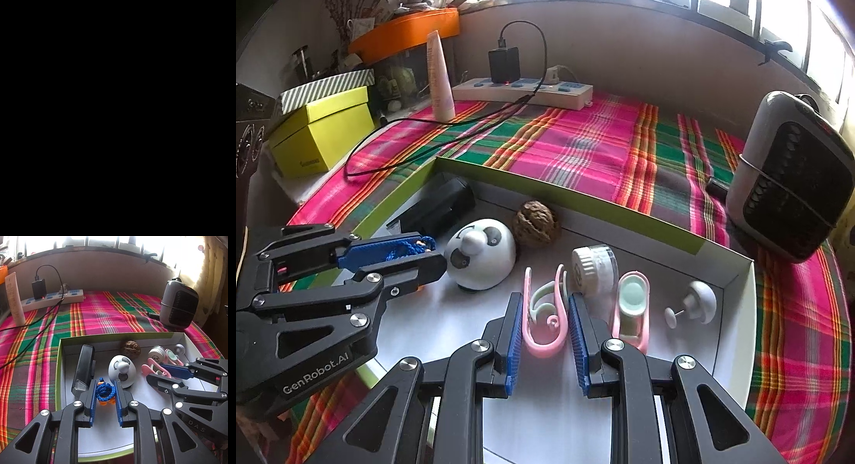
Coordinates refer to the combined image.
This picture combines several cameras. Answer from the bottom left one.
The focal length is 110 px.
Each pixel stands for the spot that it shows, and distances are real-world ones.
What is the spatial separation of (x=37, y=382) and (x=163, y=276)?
72.8 centimetres

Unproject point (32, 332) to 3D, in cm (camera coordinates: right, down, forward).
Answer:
(-18.0, -4.2, 18.8)

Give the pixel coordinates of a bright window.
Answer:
(123,243)

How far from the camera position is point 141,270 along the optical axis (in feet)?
1.417

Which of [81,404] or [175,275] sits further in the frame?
[175,275]

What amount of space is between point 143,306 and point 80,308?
0.703 ft

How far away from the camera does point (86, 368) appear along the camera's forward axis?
11.9 cm

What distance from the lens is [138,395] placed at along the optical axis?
0.131 metres

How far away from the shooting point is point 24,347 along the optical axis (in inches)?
6.11

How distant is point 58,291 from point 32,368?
1.318 feet

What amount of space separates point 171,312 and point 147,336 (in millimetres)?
132

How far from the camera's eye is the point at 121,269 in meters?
0.408

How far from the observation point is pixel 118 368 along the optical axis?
0.427 feet

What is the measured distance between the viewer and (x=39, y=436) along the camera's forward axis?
0.035 meters

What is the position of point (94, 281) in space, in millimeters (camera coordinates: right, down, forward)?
(-80, -311, 417)

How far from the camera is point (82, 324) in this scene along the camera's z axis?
219 mm

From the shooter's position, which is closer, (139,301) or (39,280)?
(39,280)
